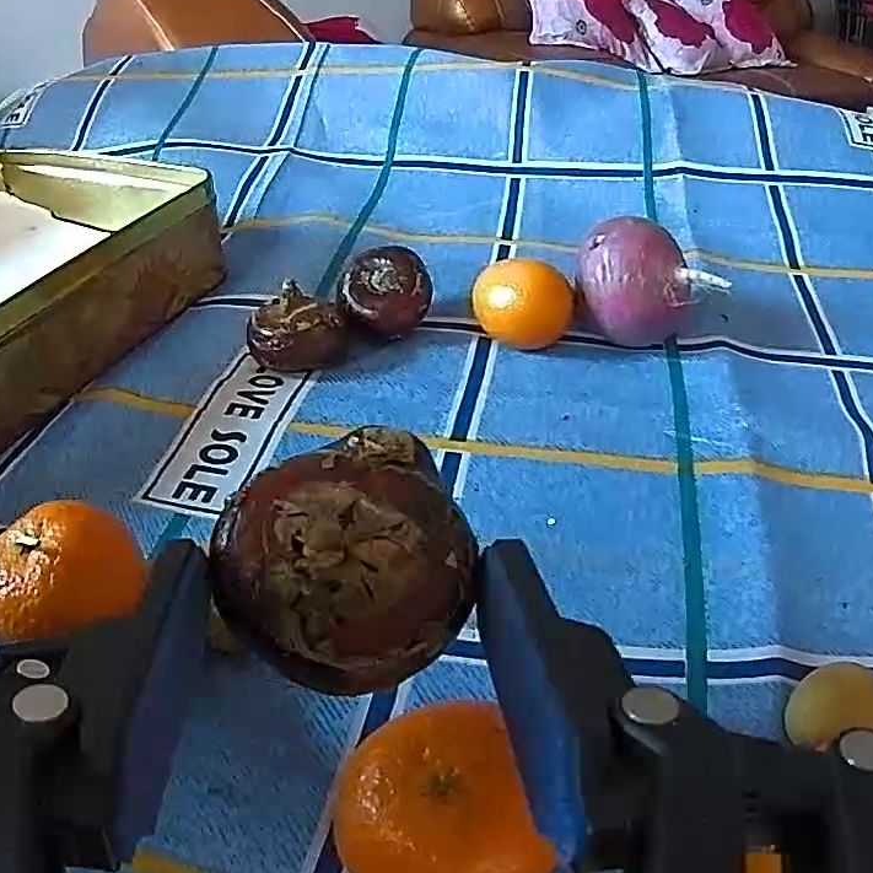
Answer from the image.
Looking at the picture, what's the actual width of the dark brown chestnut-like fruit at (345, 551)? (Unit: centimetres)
4.0
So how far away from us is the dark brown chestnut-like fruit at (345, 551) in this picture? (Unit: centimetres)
10.9
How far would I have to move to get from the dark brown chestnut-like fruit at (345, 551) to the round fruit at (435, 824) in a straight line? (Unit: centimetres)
5.7
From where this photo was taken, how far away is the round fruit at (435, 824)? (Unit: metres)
0.116
